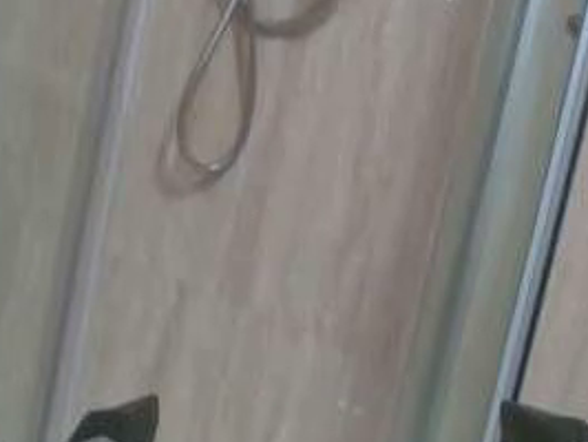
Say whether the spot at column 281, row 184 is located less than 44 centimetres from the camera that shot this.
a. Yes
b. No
b

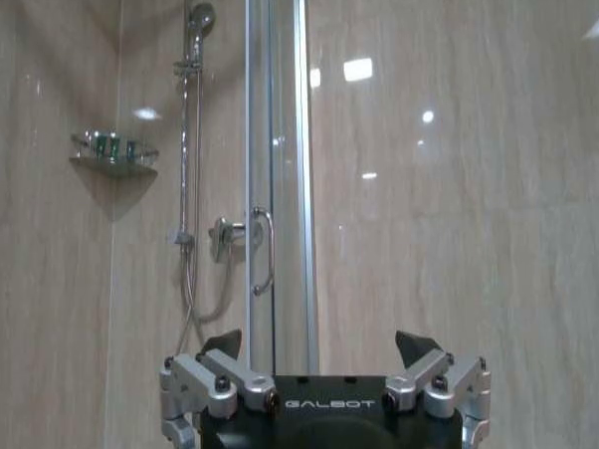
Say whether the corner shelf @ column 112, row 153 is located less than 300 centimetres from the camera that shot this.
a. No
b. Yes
b

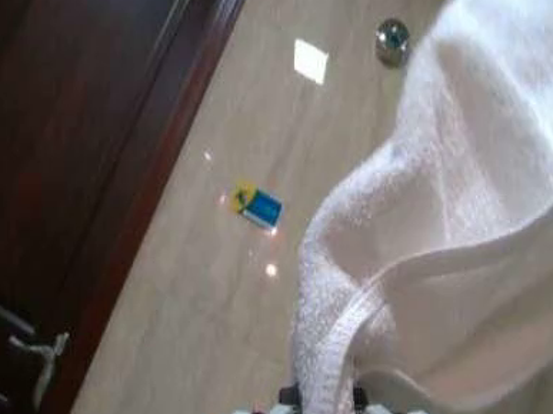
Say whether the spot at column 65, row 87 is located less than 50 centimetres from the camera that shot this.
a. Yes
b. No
b

